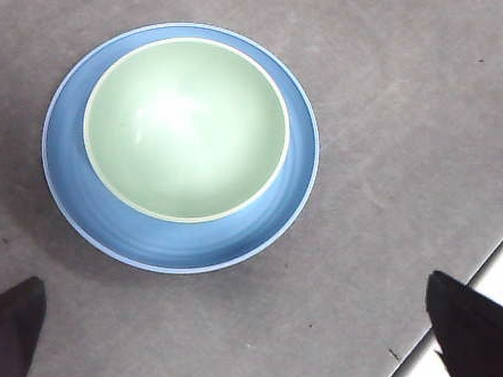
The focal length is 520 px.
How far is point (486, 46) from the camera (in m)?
0.47
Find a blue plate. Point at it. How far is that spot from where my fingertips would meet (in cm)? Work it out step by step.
Where the fingertips would meet: pixel (242, 288), depth ≈ 12.3 cm
Blue plate: pixel (147, 243), depth ≈ 36.3 cm
Forward = object depth - fingertip depth = 36.3 - 12.3 = 24.0 cm
Right of the fingertips ≈ -6.5 cm
Down from the fingertips ≈ 2.5 cm
Straight-line distance = √(forward² + right² + down²) = √(24.0² + (-6.5)² + 2.5²) = 25.0 cm
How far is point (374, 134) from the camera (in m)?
0.42
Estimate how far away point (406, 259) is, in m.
0.38
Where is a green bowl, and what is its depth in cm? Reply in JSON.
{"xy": [186, 119], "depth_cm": 40.4}
